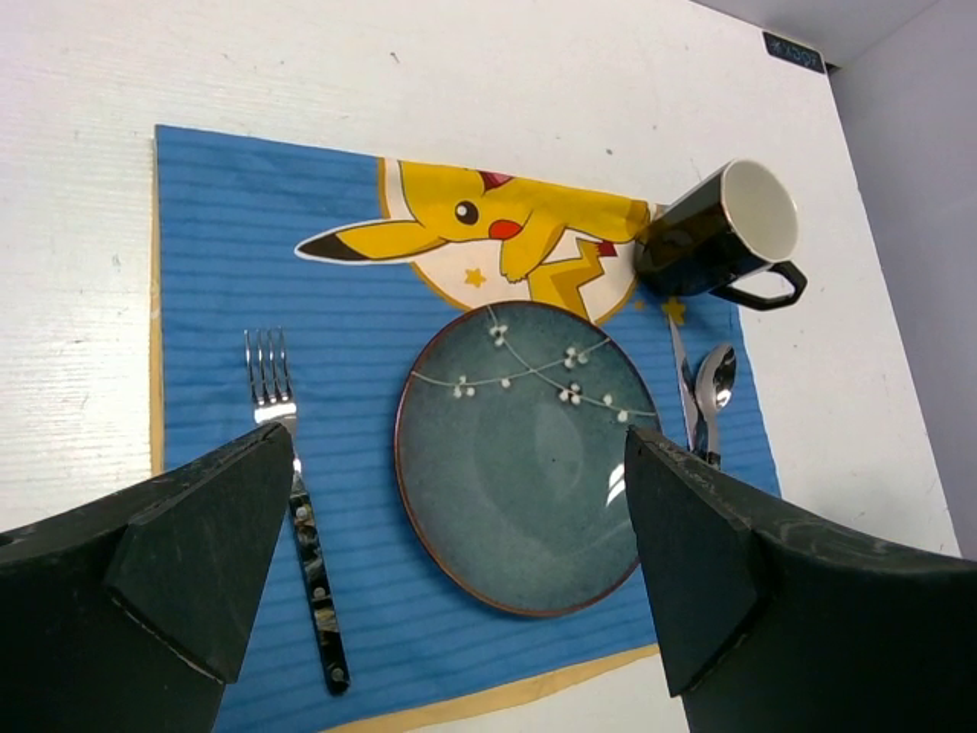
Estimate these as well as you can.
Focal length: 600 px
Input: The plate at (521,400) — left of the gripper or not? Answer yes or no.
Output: No
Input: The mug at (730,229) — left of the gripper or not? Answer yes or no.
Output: No
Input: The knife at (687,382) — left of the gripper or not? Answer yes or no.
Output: No
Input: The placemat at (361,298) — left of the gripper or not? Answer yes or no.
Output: Yes
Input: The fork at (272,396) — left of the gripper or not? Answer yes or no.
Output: Yes
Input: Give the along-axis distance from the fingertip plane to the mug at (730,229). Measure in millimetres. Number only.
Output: 263
